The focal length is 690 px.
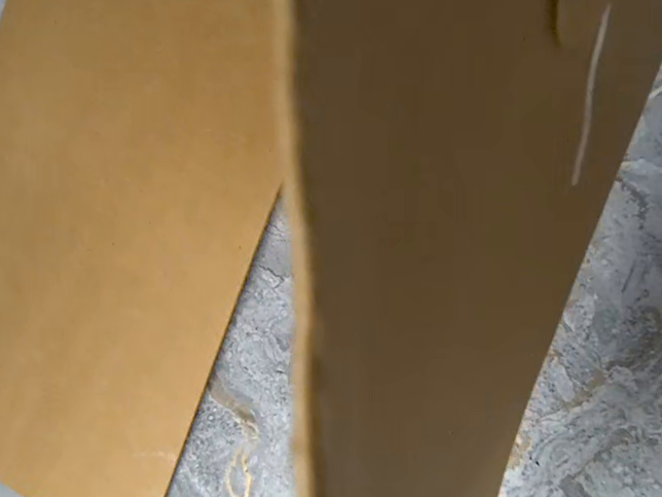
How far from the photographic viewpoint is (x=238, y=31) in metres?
0.308

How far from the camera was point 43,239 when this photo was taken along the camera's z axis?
323mm

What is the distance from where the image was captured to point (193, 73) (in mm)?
312

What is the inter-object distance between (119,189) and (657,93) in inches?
8.70

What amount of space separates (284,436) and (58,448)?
10.6cm

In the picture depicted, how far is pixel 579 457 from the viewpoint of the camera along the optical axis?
233 mm

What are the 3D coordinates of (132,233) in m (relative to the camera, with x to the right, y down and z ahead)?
(-0.087, -0.005, 0.308)

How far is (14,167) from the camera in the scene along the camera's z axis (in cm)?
33.6

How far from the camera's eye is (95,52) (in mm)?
331

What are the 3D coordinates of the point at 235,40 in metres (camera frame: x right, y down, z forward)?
(-0.040, -0.080, 0.308)

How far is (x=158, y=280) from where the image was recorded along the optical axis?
29.9 centimetres

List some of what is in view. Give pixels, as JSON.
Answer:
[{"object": "file bag", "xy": [416, 156]}]

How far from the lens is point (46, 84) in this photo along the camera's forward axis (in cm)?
33.8

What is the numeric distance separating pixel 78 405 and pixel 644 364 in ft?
0.761
